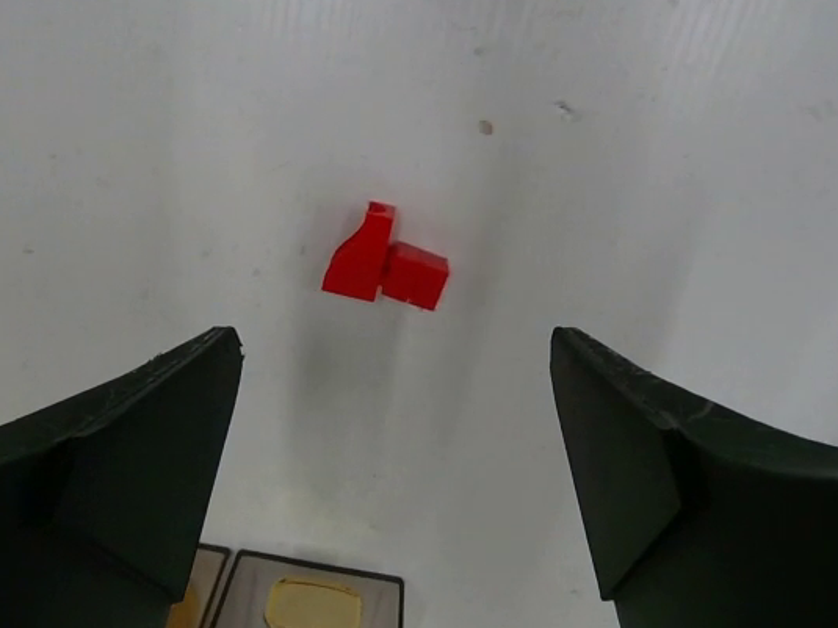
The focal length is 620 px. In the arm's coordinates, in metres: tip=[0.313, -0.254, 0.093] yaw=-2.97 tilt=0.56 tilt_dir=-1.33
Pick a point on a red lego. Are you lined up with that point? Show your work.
Red lego: at (415, 276)
Where the gripper would land: (405, 259)
Gap right in the picture ≈ 0.004 m
Gap up in the picture ≈ -0.006 m
Picture right, in the arm's axes = (cos(yaw), sin(yaw)) = (cos(-2.97), sin(-2.97)) = (-0.985, -0.171)
Picture up, in the arm's axes = (-sin(yaw), cos(yaw)) = (0.171, -0.985)
Move = gap right · picture right + gap up · picture up = 0.004 · (-0.985, -0.171) + (-0.006) · (0.171, -0.985) = (-0.005, 0.005) m
New position = tip + move = (0.313, -0.254) + (-0.005, 0.005) = (0.308, -0.249) m
Length of the move = √((-0.005)² + 0.005²) = 0.007 m
Lined up (within 0.02 m)? 0.007 < 0.02, so yes
